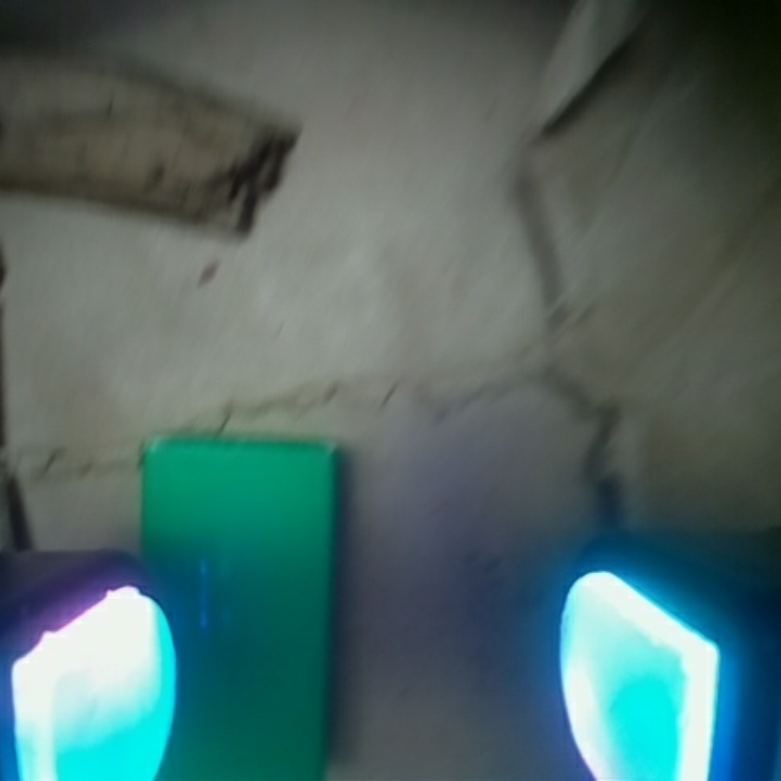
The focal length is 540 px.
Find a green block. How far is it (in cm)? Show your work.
Position in the image: (239, 513)
Endpoints: (167, 609), (330, 613)
Apparent size = sqrt((330 - 167)^2 + (613 - 609)^2) = 163 px
Real size: about 2.5 cm
Depth = focal length * real size / apparent size = 540 * 2.5 / 163 = 8.3 cm
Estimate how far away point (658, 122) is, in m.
0.08
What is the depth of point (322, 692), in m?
0.08
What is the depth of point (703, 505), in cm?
8.8
